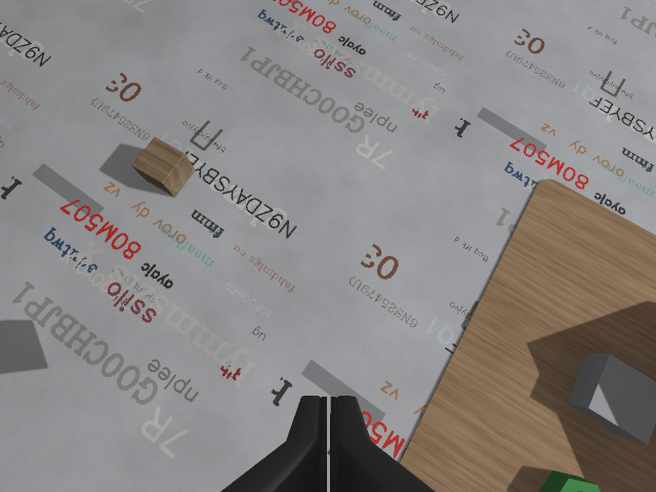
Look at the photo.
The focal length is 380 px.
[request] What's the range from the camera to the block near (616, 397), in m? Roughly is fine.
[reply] 0.20 m
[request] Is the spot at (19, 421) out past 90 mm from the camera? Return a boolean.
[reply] true
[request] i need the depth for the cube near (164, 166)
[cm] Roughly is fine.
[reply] 22 cm
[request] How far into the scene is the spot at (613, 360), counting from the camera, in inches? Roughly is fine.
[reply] 8 in
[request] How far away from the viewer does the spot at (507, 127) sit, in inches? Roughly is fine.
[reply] 10 in
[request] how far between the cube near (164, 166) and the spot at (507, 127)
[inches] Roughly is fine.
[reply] 9 in
